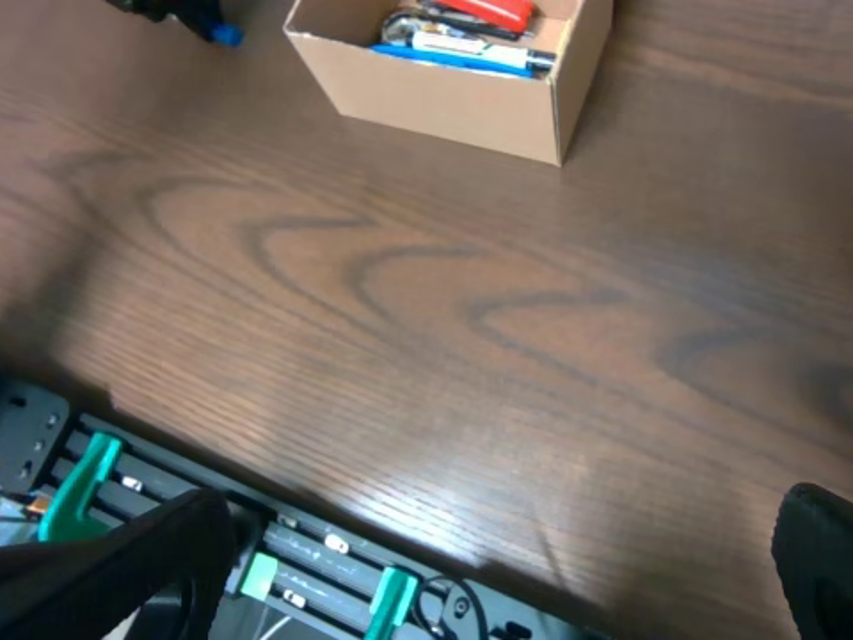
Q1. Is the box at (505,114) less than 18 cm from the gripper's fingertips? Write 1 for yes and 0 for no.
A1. 0

